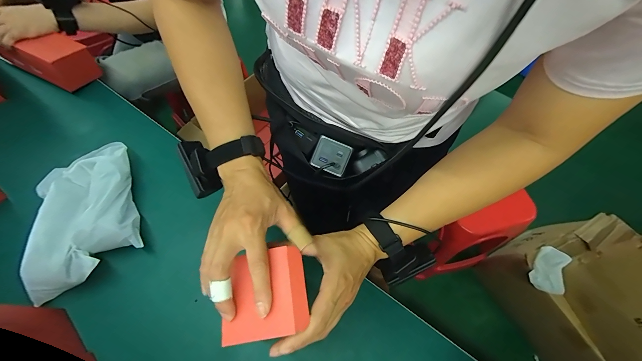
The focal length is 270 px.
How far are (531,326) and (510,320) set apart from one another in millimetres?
75

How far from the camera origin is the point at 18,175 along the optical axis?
0.52 metres

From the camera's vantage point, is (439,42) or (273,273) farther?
(273,273)

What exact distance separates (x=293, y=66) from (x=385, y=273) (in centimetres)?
28.3

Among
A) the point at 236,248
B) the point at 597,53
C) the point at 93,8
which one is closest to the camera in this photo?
the point at 597,53

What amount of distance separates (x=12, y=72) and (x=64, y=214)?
0.45 metres

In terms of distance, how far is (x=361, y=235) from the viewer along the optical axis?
337 millimetres

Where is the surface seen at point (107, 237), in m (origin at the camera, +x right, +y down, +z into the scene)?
(-0.332, 0.089, 0.424)

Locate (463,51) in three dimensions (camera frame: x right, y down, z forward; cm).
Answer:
(8.6, -7.8, 16.5)

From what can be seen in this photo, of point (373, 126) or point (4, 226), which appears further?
point (4, 226)

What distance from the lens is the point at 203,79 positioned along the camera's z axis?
1.027 ft

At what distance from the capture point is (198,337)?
444 millimetres

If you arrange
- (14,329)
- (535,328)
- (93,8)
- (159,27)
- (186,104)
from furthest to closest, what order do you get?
1. (186,104)
2. (535,328)
3. (93,8)
4. (14,329)
5. (159,27)

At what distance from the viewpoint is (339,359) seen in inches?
16.10

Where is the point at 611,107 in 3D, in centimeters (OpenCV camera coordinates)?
(25.3, -6.3, 23.7)

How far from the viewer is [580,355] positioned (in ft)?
2.82

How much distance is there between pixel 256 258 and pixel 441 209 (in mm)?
217

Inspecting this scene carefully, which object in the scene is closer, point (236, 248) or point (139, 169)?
point (236, 248)

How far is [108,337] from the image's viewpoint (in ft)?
1.36

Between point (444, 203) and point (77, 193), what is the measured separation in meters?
0.58

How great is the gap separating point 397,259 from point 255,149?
0.22 metres

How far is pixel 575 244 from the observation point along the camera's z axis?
2.945 feet

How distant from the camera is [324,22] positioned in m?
0.19
